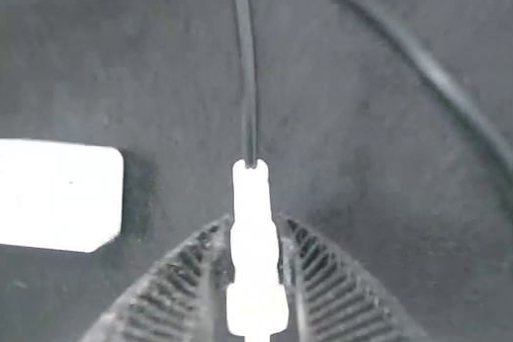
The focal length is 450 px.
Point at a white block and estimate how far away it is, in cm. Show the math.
Location: (43, 194)
Endpoints: (42, 248), (51, 142)
Size in pixels = sqrt((51 - 42)^2 + (248 - 142)^2) = 106 px
Real size: about 3.4 cm
Depth = focal length * real size / size in pixels = 450 * 3.4 / 106 = 14.4 cm
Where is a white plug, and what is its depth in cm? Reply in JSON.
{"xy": [252, 193], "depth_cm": 12.3}
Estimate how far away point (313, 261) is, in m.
0.108
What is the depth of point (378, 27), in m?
0.148
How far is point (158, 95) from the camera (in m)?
0.151
